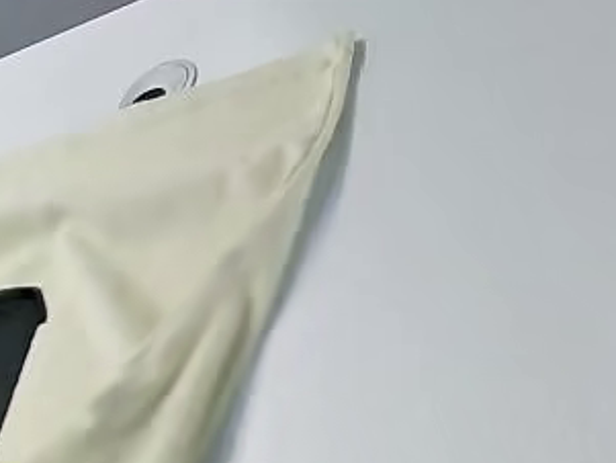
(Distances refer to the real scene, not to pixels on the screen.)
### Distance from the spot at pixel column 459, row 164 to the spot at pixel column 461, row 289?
6.3 centimeters

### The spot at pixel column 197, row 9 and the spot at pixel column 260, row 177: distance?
21.6 centimeters

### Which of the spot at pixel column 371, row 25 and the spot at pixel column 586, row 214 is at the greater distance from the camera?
The spot at pixel column 371, row 25

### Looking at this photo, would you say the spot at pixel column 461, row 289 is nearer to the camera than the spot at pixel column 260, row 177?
Yes

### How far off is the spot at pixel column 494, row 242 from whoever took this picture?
22.8 centimeters

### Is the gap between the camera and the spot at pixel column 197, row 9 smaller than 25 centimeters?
No

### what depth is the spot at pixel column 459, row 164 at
26.0 centimeters

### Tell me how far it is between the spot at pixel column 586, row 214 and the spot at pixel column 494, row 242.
3.4 centimeters

